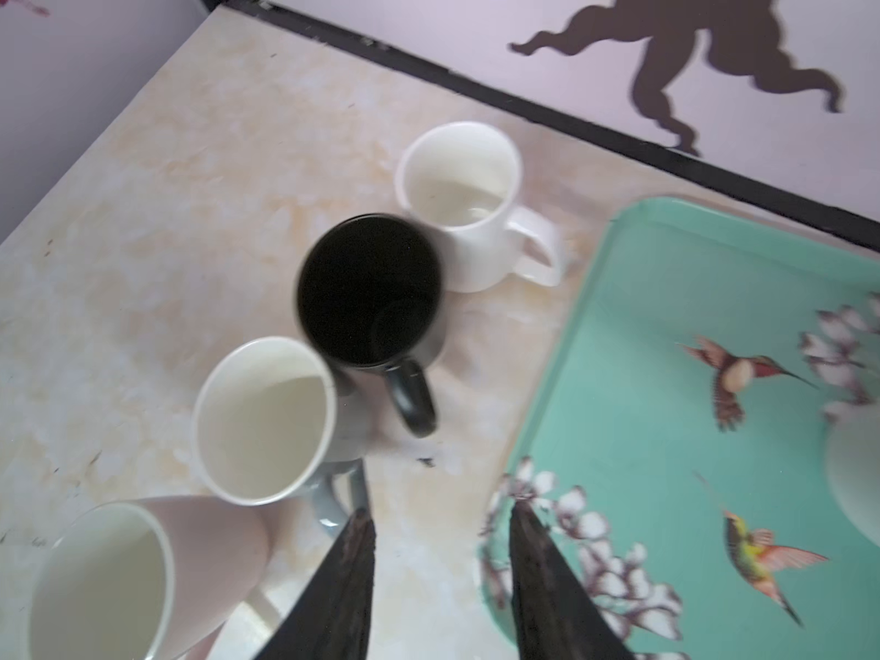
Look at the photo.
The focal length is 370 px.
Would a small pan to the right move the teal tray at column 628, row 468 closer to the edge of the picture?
no
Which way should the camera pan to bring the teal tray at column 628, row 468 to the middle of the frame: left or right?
right
